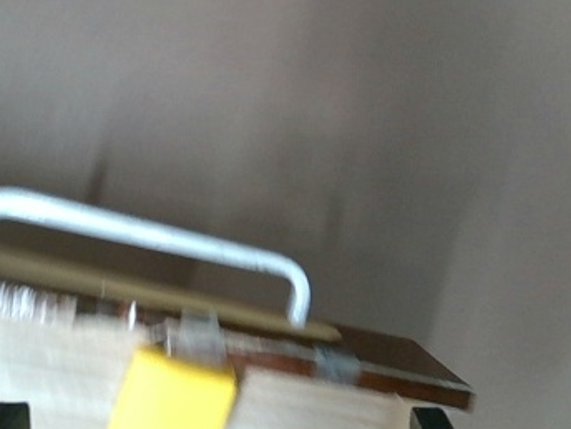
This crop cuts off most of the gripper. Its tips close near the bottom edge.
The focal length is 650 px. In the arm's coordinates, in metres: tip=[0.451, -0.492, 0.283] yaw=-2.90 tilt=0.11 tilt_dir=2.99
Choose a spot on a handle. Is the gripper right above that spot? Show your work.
Handle: at (0, 203)
Spot straight below the gripper: (206, 213)
Offset right in the image ~ -0.101 m
Offset up in the image ~ 0.031 m
Image right, in the arm's axes = (cos(yaw), sin(yaw)) = (cos(-2.90), sin(-2.90)) = (-0.971, -0.239)
Image up, in the arm's axes = (-sin(yaw), cos(yaw)) = (0.239, -0.971)
Move = offset right * image right + offset up * image up = -0.101 * (-0.971, -0.239) + 0.031 * (0.239, -0.971) = (0.105, -0.006) m
New position = tip + move = (0.451, -0.492) + (0.105, -0.006) = (0.556, -0.498) m
Distance to move = sqrt(0.105**2 + (-0.006)**2) = 0.105 m
Lined up (within 0.02 m)? 0.105 >= 0.02, so no
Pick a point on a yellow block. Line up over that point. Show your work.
Yellow block: at (175, 403)
Spot straight below the gripper: (206, 213)
Offset right in the image ~ -0.019 m
Offset up in the image ~ -0.060 m
Image right, in the arm's axes = (cos(yaw), sin(yaw)) = (cos(-2.90), sin(-2.90)) = (-0.971, -0.239)
Image up, in the arm's axes = (-sin(yaw), cos(yaw)) = (0.239, -0.971)
Move = offset right * image right + offset up * image up = -0.019 * (-0.971, -0.239) + (-0.060) * (0.239, -0.971) = (0.004, 0.063) m
New position = tip + move = (0.451, -0.492) + (0.004, 0.063) = (0.455, -0.429) m
Distance to move = sqrt(0.004**2 + 0.063**2) = 0.063 m
Lined up to begin with (within 0.02 m)? 0.063 >= 0.02, so no
